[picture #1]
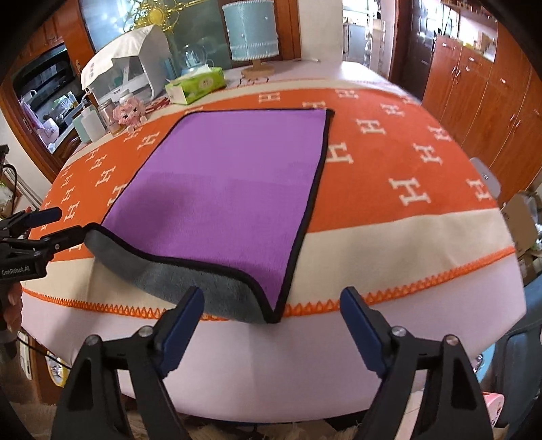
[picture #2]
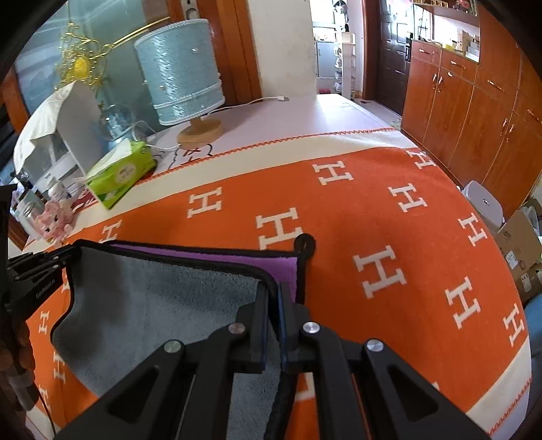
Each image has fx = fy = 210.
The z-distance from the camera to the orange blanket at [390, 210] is 21.5 cm.
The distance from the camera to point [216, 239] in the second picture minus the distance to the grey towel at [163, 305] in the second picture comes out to 9.2 cm.
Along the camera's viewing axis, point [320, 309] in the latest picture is 16.3 cm out.
